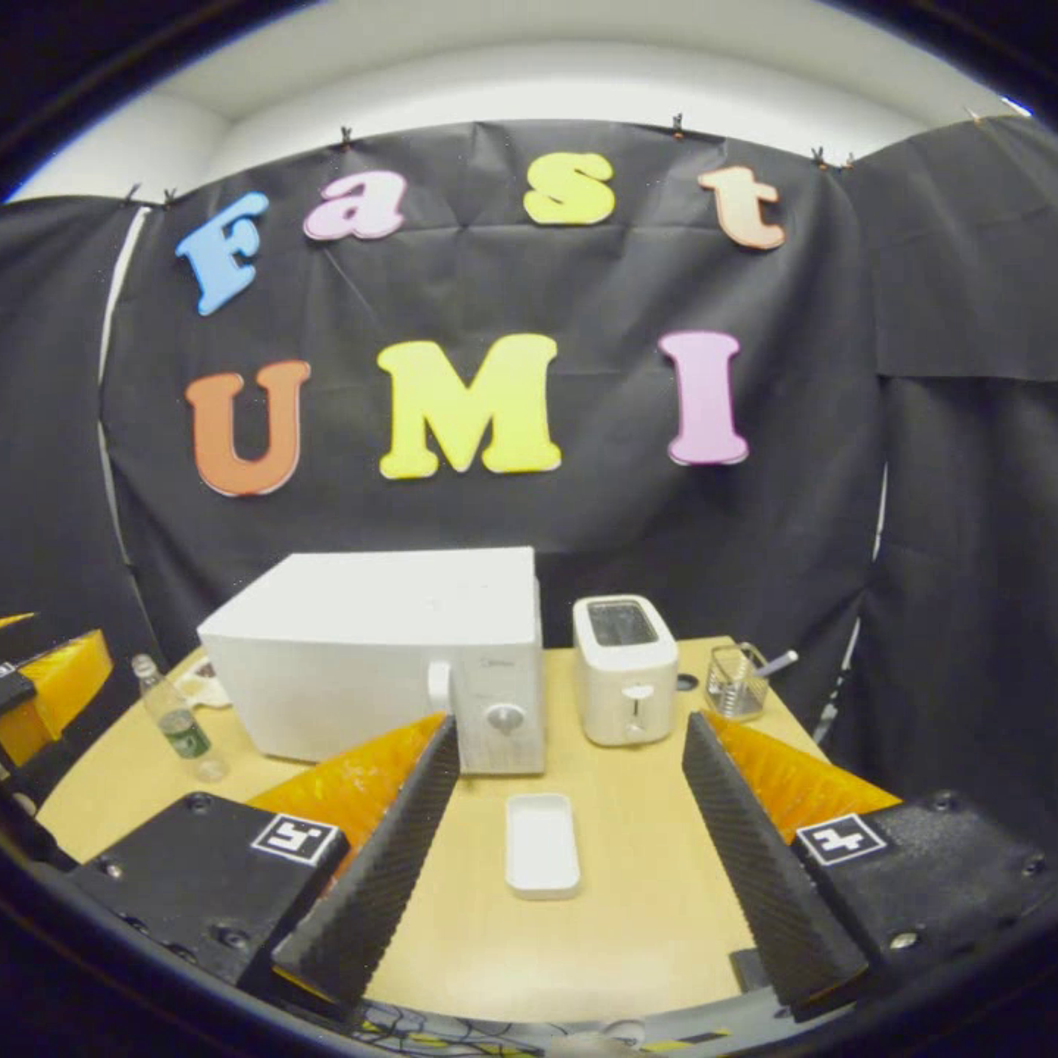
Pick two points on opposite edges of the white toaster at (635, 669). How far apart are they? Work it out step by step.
Physical size: about 12.7 cm
Endpoints: (579, 674), (675, 666)
Size in the image = sqrt((675 - 579)^2 + (674 - 666)^2) = 96 px
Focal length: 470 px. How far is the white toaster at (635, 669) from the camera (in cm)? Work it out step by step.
Distance = focal length * physical size / size in the image = 470 * 12.7 / 96 = 62.2 cm
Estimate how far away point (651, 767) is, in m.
0.56
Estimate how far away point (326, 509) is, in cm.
89.0
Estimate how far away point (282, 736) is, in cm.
50.5
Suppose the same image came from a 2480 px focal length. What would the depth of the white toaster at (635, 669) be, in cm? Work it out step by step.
Distance = focal length * physical size / size in the image = 2480 * 12.7 / 96 = 328.1 cm
